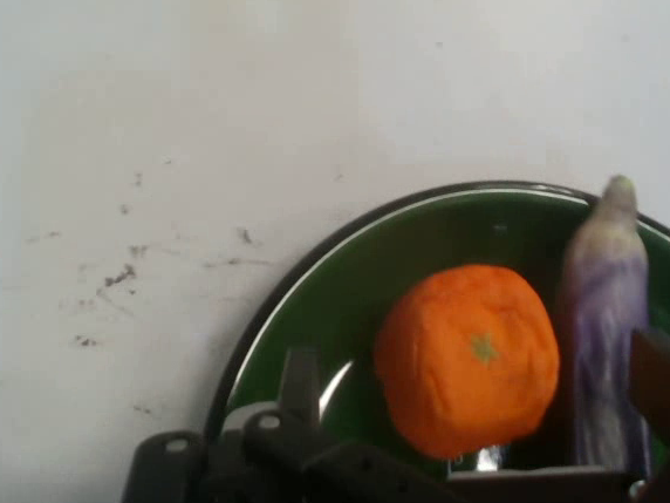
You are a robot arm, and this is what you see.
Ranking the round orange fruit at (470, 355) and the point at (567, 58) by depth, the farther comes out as the point at (567, 58).
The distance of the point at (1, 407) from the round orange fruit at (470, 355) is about 16.0 cm.
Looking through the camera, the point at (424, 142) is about 30.6 cm away.
